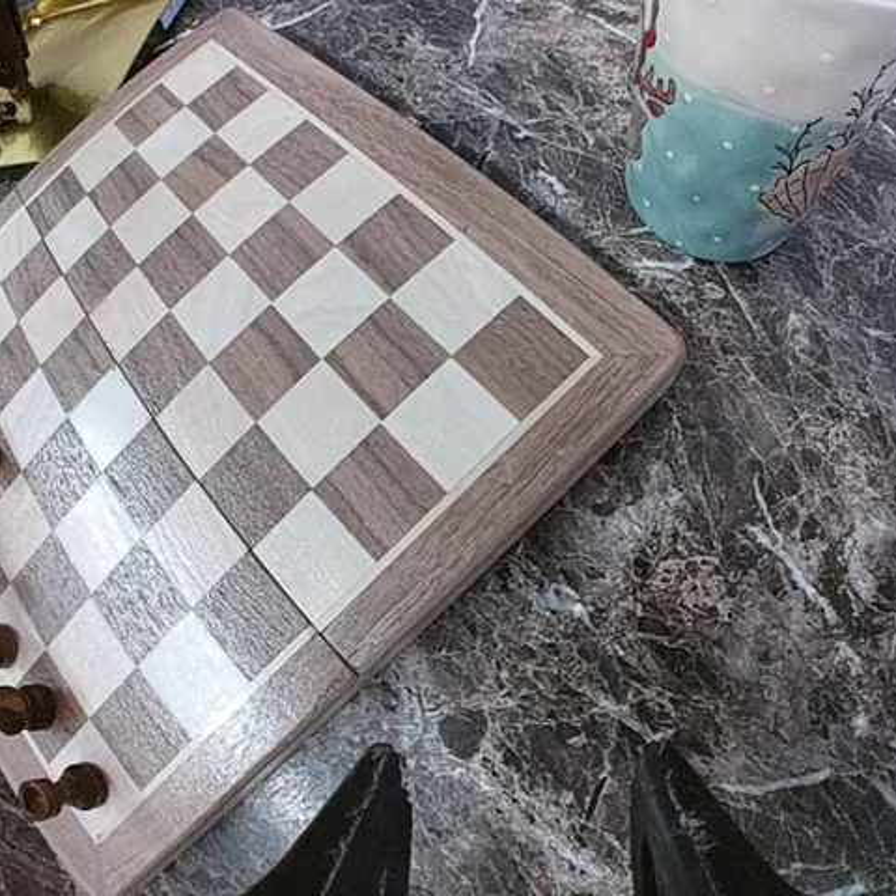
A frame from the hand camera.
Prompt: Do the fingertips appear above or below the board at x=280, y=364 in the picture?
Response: Below.

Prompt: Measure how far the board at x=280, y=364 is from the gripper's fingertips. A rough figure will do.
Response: 154 millimeters.

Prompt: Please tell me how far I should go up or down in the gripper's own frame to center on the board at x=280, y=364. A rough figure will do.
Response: Up by 26 millimeters.

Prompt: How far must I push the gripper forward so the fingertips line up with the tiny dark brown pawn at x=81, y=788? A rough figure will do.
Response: 30 millimeters.

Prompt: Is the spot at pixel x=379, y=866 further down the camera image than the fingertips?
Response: Yes.

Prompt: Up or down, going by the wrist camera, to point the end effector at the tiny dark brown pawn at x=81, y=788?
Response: Down.

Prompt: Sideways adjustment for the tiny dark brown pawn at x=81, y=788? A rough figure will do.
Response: Left by 143 millimeters.

